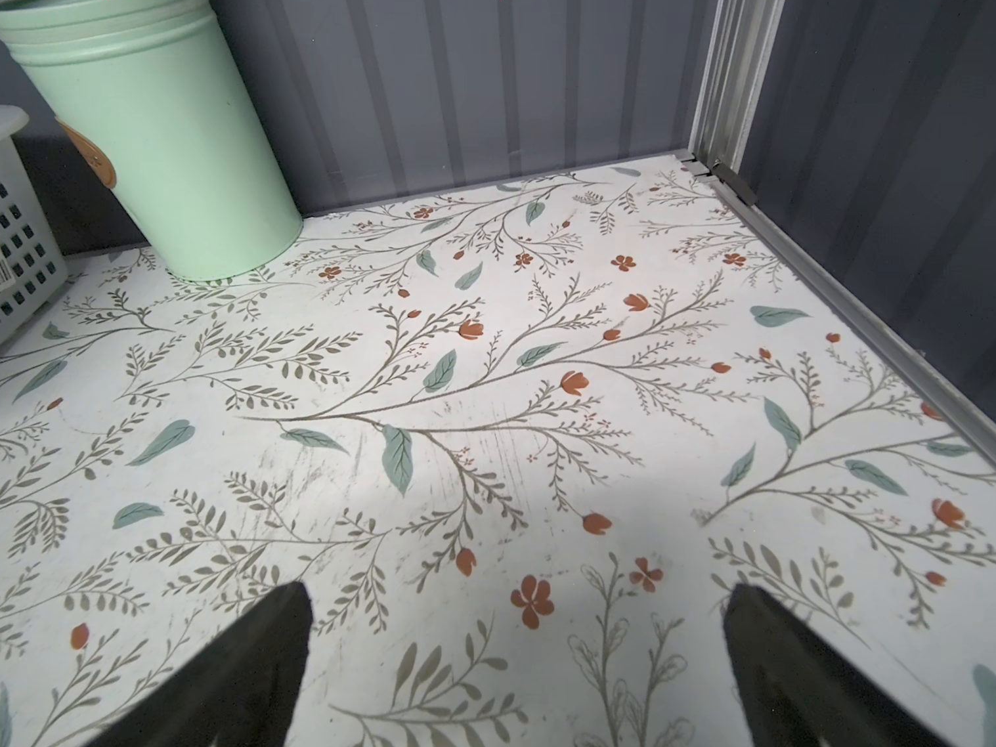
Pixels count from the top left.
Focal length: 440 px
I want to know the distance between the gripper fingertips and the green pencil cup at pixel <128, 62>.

33.8 cm

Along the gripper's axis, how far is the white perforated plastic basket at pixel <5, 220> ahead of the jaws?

22.7 cm

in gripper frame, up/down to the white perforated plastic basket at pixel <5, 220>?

Up 3.5 cm

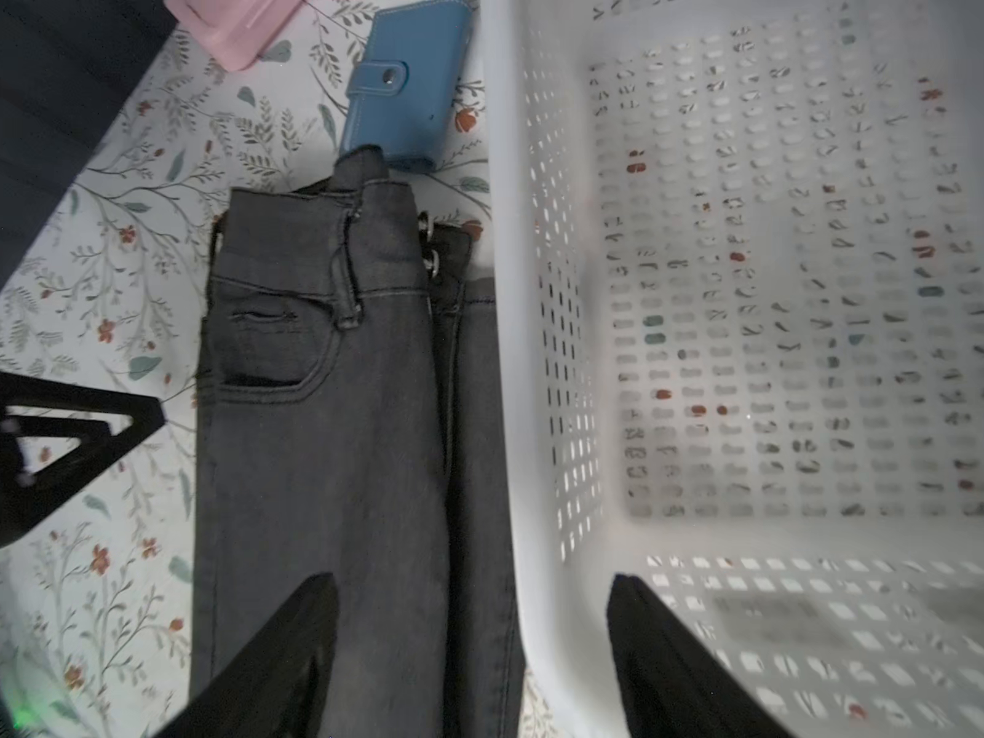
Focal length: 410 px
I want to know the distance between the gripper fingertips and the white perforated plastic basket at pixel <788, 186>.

24.9 cm

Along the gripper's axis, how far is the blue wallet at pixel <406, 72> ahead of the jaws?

25.4 cm

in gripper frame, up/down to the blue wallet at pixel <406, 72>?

Up 12.6 cm

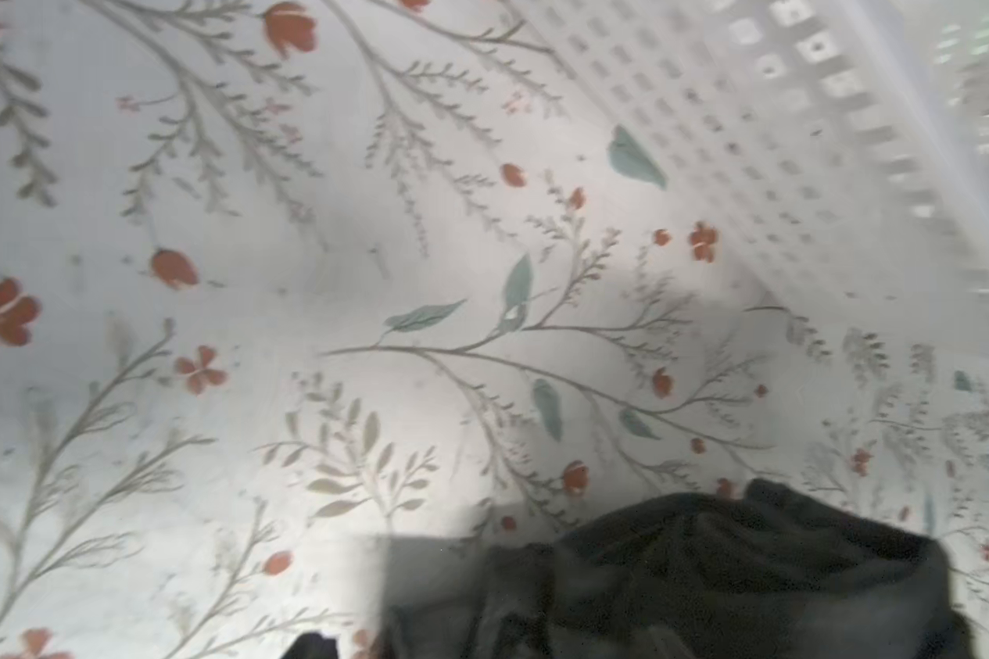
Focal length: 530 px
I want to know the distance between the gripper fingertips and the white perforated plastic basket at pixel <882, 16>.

14.0 cm

